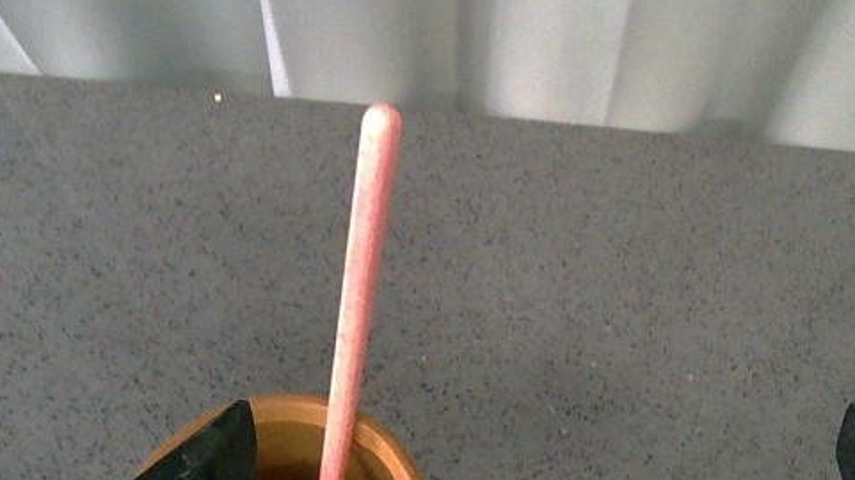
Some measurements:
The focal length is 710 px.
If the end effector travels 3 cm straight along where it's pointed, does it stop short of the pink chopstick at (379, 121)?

yes

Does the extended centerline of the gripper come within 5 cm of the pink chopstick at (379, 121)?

yes

